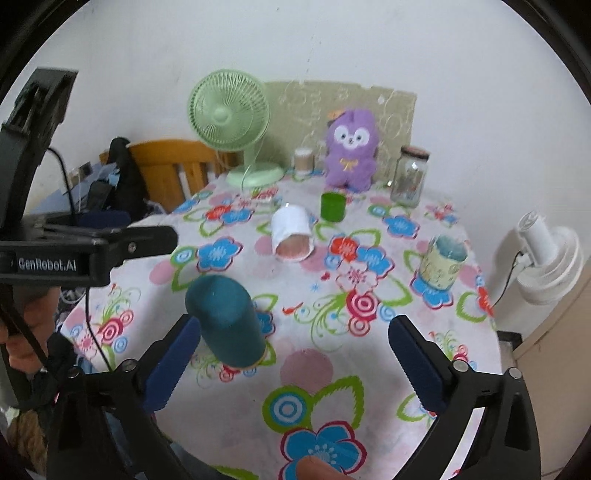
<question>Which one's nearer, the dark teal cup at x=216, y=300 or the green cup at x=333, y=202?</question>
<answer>the dark teal cup</answer>
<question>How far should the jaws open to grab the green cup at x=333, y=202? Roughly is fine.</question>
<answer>approx. 2 in</answer>
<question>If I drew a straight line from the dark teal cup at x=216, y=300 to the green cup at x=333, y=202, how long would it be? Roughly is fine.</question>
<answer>approx. 12 in</answer>
